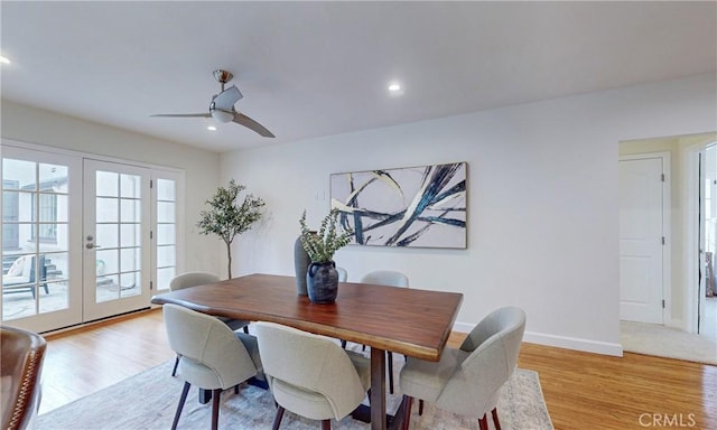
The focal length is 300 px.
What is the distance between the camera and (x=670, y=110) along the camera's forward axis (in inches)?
103

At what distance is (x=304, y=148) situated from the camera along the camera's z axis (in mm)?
4504

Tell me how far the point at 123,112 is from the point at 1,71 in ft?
3.17

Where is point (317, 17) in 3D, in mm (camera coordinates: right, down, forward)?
(-241, -1165, 1792)

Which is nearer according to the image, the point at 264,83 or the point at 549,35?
the point at 549,35

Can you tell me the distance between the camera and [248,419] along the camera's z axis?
194 cm

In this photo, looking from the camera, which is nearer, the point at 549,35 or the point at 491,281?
the point at 549,35

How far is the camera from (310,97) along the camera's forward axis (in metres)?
2.97

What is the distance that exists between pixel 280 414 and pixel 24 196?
3733 millimetres

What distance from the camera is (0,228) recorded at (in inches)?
117

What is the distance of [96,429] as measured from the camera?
185 centimetres

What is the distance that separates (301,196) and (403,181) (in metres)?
1.61

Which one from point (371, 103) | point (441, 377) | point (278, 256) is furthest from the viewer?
point (278, 256)

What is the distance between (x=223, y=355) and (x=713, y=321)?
5.25 metres

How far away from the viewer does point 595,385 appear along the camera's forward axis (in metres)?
2.31

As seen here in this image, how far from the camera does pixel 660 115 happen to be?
8.73 ft

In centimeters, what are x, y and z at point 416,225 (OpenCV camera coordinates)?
(69, 13, 362)

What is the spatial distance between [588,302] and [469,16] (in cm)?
277

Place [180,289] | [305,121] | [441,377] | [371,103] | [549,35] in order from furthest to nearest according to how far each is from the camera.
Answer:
[305,121] → [371,103] → [180,289] → [549,35] → [441,377]

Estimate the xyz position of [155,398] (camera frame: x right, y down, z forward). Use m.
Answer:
(-1.44, 1.30, 2.16)

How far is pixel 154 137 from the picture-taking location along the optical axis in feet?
14.3

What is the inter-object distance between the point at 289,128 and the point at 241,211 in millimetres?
1554

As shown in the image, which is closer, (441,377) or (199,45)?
(441,377)
